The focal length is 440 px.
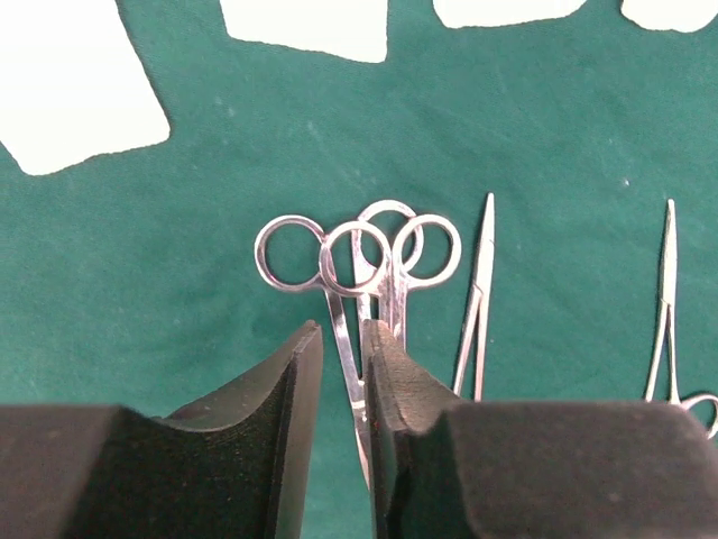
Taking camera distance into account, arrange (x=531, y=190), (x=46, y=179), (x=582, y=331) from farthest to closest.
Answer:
1. (x=582, y=331)
2. (x=531, y=190)
3. (x=46, y=179)

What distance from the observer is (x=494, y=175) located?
0.520 feet

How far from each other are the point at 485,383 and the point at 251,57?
0.153 meters

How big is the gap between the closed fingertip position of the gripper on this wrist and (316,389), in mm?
26

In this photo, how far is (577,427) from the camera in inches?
1.26

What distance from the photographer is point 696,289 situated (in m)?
0.187

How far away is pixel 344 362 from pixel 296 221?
5.9 cm

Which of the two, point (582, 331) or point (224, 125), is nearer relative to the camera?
point (224, 125)

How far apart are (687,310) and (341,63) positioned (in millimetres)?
178

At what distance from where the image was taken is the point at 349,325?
0.171 metres

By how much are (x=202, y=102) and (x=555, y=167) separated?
0.408 feet

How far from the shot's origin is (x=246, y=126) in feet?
0.466

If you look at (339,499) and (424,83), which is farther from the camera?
(339,499)

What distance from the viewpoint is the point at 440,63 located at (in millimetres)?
143

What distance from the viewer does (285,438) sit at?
0.077 metres

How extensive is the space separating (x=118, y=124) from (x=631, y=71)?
0.567 feet

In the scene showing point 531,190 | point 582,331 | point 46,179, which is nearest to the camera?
point 46,179

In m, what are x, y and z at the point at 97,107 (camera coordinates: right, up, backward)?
(-0.082, 0.052, -0.134)

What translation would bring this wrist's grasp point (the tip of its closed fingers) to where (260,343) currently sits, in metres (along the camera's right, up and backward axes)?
(-0.032, -0.007, -0.020)

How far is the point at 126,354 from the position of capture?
16.3cm

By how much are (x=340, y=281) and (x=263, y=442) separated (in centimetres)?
10.6

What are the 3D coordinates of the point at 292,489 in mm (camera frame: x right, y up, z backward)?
(-14, -41, -84)

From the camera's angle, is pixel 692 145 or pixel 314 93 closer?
pixel 314 93

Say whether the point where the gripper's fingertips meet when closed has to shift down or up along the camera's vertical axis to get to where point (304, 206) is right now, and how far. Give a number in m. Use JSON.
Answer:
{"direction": "up", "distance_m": 0.043}

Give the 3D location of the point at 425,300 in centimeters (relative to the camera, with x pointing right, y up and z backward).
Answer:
(2.4, -1.0, -17.2)

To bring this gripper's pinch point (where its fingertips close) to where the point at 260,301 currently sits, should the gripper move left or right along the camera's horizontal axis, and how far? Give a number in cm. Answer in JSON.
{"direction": "left", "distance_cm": 3.1}

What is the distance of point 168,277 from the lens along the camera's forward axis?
6.13 inches
